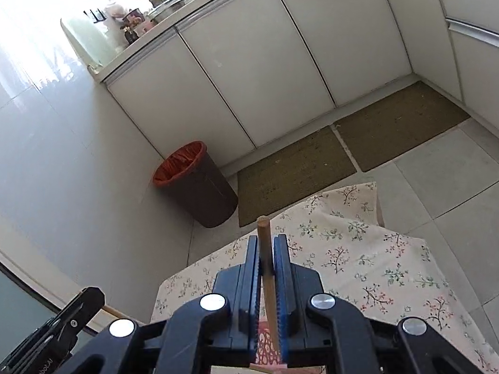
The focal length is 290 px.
Input: What would the red-rimmed bin measure tip to tip?
Output: Best guess, 37.4 centimeters.
Input: For a two-finger grasp, how wide is the red-rimmed bin?
Output: About 21.0 centimeters.
Input: I want to know how far the red-rimmed bin is from the camera.
Output: The camera is 106.8 centimeters from the red-rimmed bin.
